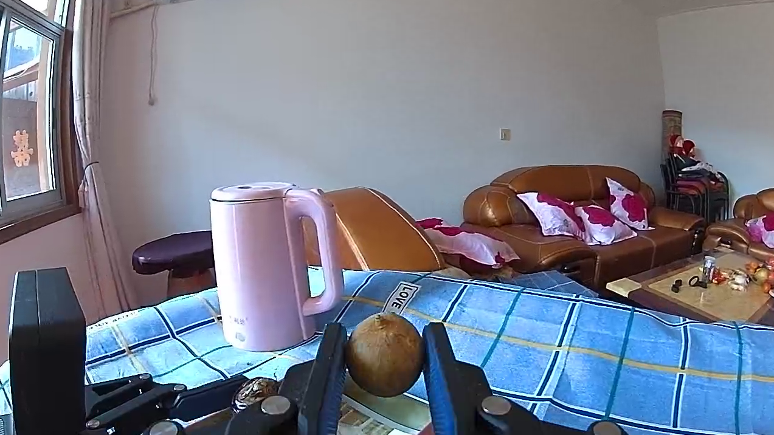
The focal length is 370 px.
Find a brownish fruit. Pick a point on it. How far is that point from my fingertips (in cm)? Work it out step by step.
Where the fingertips would meet: at (384, 339), depth ≈ 12.9 cm
Brownish fruit: at (384, 349), depth ≈ 10.5 cm
Forward = object depth − fingertip depth = 10.5 − 12.9 = -2.4 cm
Right of the fingertips ≈ 0.0 cm
Down from the fingertips ≈ -0.4 cm
Straight-line distance = √(forward² + right² + down²) = √((-2.4)² + 0.0² + (-0.4)²) = 2.4 cm
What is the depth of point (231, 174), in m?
2.205
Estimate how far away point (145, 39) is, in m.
1.830
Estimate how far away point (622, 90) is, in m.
2.999
